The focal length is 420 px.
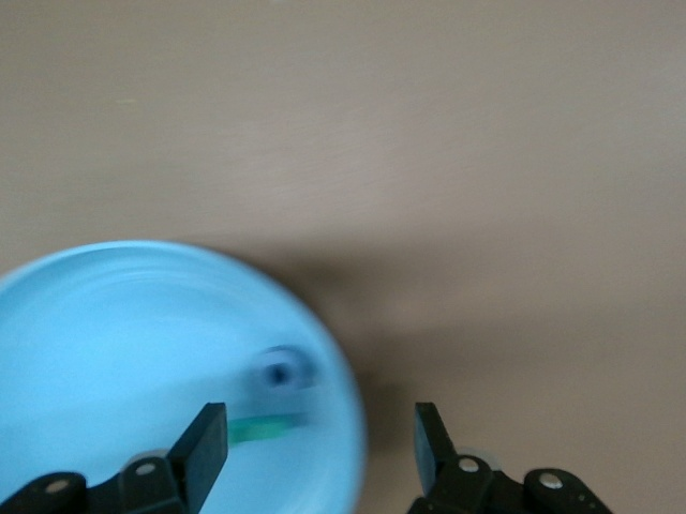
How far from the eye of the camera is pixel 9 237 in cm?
20.0

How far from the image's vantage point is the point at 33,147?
19.7 centimetres

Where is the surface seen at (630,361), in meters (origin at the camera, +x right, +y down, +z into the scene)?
(0.158, 0.056, 0.229)

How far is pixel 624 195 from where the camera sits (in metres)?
0.220

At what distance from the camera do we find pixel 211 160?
0.203 meters

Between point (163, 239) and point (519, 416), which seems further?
point (519, 416)

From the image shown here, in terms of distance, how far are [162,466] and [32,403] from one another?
0.139 m

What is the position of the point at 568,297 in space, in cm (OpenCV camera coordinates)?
(12.0, 1.9, 22.3)

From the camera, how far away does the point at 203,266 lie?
0.190m

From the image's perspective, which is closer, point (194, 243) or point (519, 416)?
point (194, 243)

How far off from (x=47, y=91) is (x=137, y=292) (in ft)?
0.343

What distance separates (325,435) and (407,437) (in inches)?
1.92

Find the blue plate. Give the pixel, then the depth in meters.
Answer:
(87,354), 0.203 meters

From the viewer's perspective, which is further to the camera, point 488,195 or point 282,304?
point 488,195

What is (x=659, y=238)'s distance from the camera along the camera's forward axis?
223 mm

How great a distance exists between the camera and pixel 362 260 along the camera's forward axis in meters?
0.213

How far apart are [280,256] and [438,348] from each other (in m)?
0.096

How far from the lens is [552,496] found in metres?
0.096
